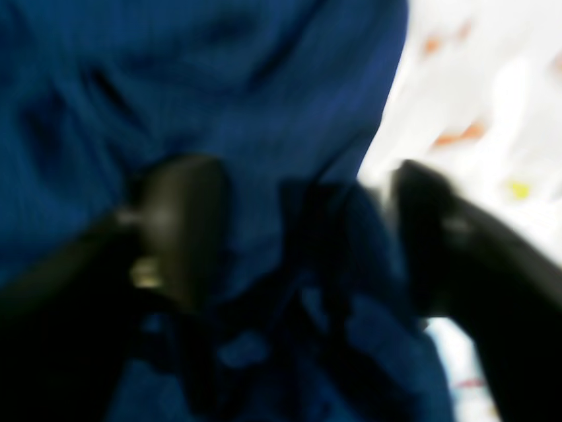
[INFO] the point at (466, 221) to the point at (503, 258) dist (centimetres): 1.2
[INFO] sensor-to-point at (503, 258) distance (centimetres): 6.4
[INFO] z offset the point at (503, 161) from the point at (466, 221) (centimetres): 5.0
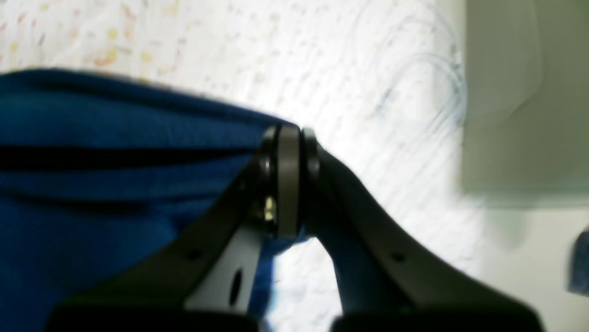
[INFO] the point at (95, 106) to the point at (203, 44) dist (centimetres): 13.7
[INFO] sensor-to-point at (323, 86) distance (centimetres): 35.0
[INFO] z offset the point at (409, 76) from the point at (41, 200) (centimetres): 17.1
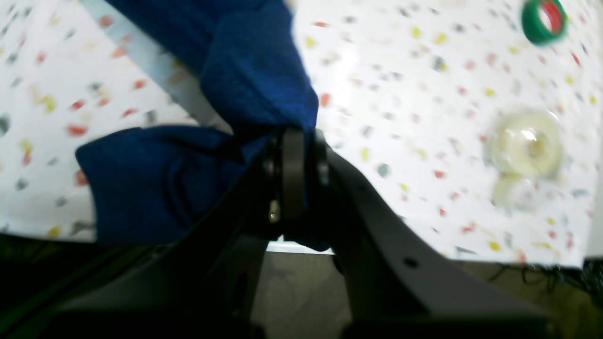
[INFO] the point at (438, 105) to the point at (518, 212) dist (centimetres): 14.3
[INFO] sensor-to-point at (345, 189) distance (centimetres): 8.3
[INFO] z offset the point at (546, 85) from the point at (148, 99) (centimetres): 5.9
